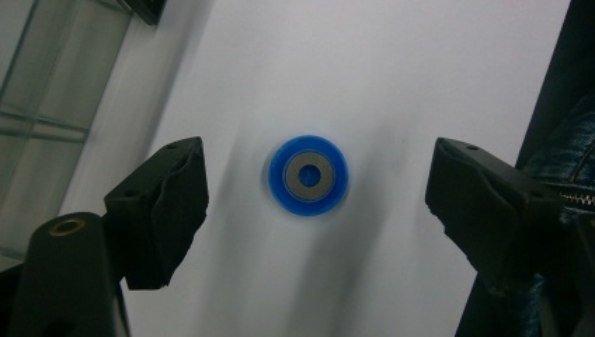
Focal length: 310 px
For this image, is pixel x=246, y=30 less than 8.5 centimetres away from the camera? Write 1 for yes and 0 for no.
=> 0
From where this photo was taken, how far away is pixel x=452, y=52, in cm? Round it.
=> 12 centimetres
Estimate how far from the lens pixel x=268, y=65 is. [cm] Round it.
=> 12 centimetres
